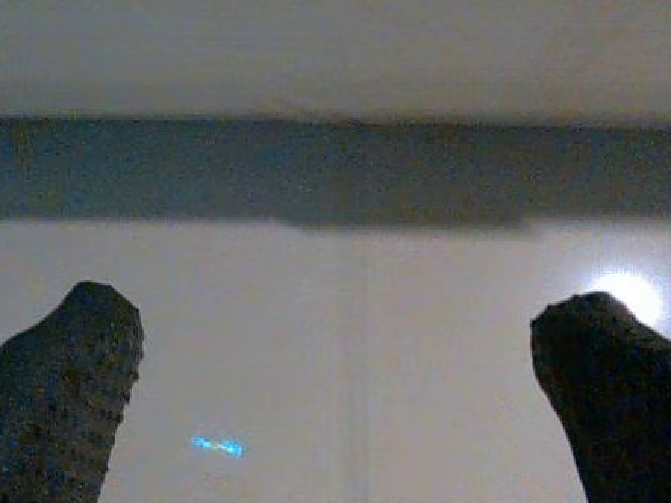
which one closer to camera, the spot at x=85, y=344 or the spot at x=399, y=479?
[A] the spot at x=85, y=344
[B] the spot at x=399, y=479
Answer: [A]
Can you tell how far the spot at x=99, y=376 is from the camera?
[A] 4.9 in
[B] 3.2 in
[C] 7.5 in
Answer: [B]
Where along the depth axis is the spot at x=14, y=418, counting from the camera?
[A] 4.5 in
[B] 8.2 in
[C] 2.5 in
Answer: [C]
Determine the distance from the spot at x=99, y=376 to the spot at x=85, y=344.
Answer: 0.2 in.
